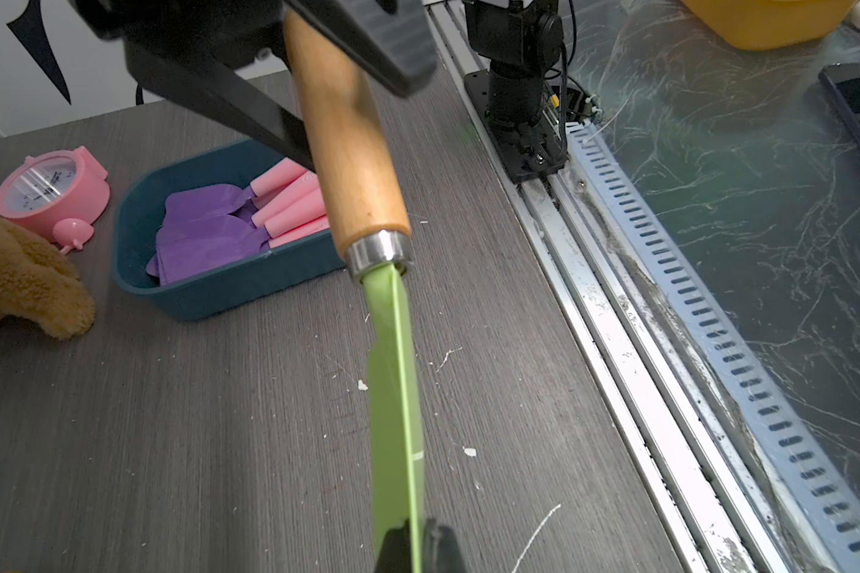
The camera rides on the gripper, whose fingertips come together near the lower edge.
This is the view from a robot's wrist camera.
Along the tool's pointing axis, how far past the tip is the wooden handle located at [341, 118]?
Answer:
6.1 cm
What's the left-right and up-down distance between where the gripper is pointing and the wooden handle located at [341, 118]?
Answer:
1.9 cm left and 8.4 cm up
